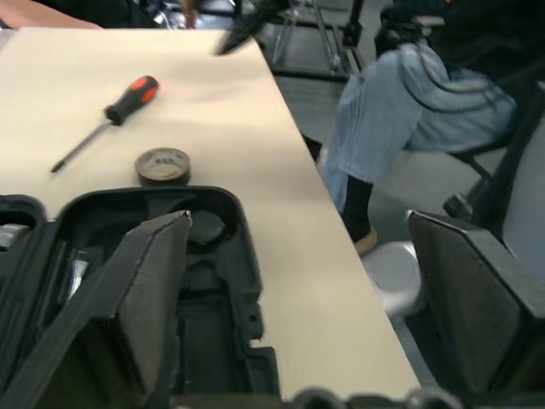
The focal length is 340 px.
Input: Depth of point (289, 306) from the viewer?
Output: Around 23.8 centimetres.
Input: Who is nearer to the camera, point (365, 71) or point (168, 324)?
Output: Point (168, 324) is closer.
Input: What's the z-distance of point (458, 308) from the camera?
Output: Close to 7.8 centimetres.
